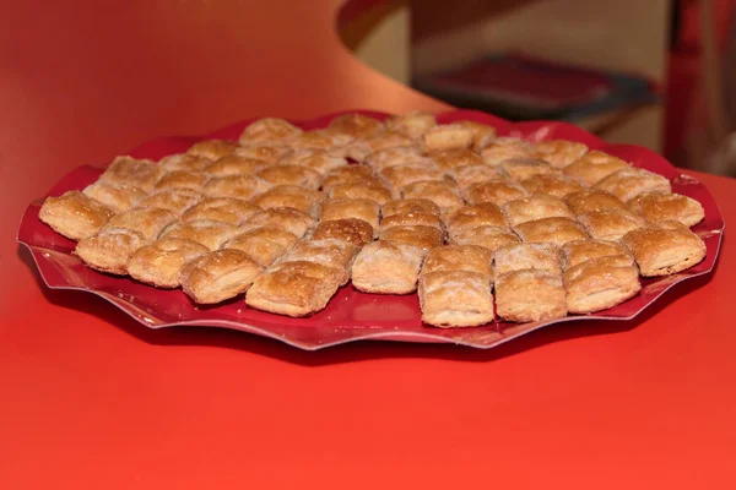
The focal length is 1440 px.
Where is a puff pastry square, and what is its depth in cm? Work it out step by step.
Location: (664, 248)
Opposite edges: (623, 243), (704, 250)
Span in pixels = √((704 - 623)² + (250 - 243)²) = 81 px
True span ≈ 4.2 cm
Distance = focal length × true span / span in pixels = 1440 × 4.2 / 81 = 74.7 cm
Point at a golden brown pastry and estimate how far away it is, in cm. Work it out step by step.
Location: (295, 288)
Opposite edges: (245, 298), (345, 279)
Span in pixels = √((345 - 245)² + (298 - 279)²) = 102 px
True span ≈ 5.1 cm
Distance = focal length × true span / span in pixels = 1440 × 5.1 / 102 = 72.0 cm
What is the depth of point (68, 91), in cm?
106.4
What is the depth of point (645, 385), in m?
0.67
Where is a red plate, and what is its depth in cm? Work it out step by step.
Location: (347, 301)
Opposite edges: (43, 277), (720, 238)
Span in pixels = √((720 - 43)² + (277 - 238)²) = 678 px
True span ≈ 35.0 cm
Distance = focal length × true span / span in pixels = 1440 × 35.0 / 678 = 74.3 cm
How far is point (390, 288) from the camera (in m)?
0.75
